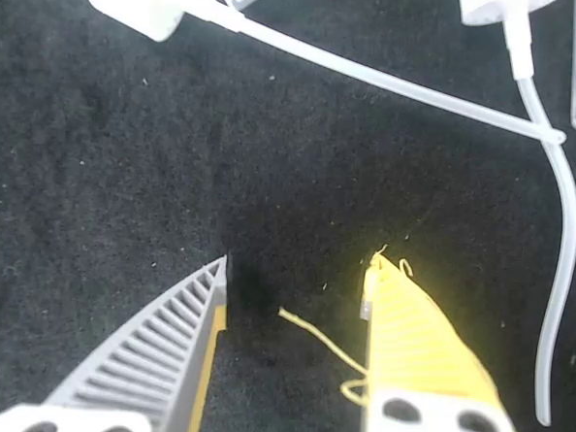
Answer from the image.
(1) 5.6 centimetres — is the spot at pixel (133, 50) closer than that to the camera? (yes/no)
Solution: no
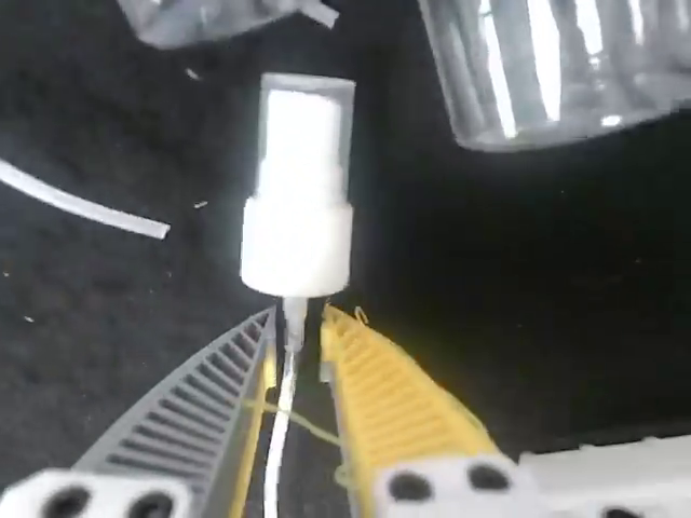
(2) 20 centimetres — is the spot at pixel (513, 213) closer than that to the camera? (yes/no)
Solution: yes
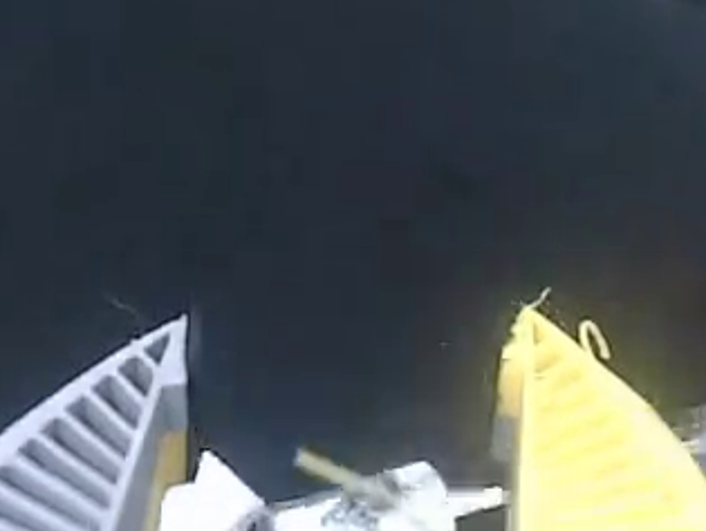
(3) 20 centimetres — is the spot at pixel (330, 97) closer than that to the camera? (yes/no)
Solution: no
